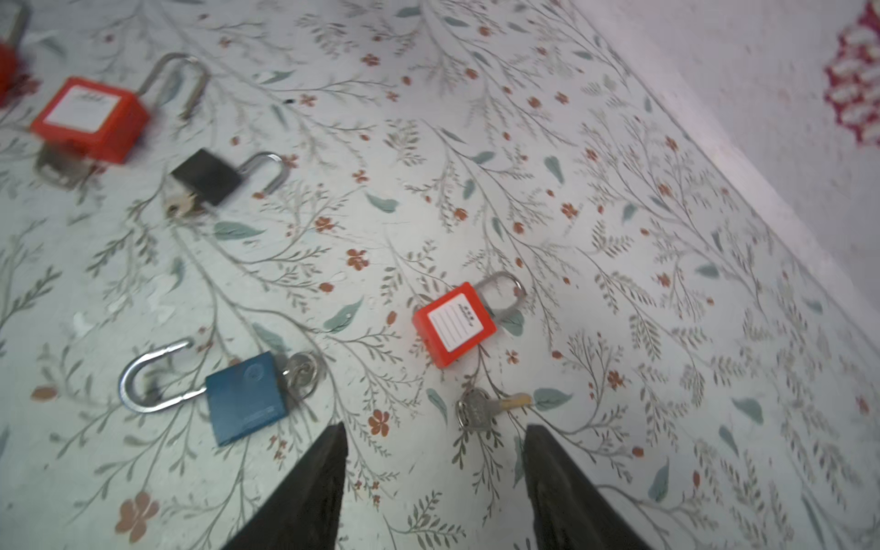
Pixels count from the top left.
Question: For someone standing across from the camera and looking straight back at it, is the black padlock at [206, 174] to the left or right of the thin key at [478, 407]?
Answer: right

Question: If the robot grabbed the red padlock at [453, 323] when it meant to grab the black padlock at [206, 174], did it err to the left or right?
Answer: right

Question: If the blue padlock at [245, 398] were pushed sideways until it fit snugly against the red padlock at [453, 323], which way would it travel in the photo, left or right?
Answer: right

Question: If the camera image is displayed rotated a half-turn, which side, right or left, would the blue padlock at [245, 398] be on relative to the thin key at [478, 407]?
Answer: right

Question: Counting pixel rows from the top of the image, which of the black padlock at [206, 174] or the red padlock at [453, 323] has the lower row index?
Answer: the black padlock

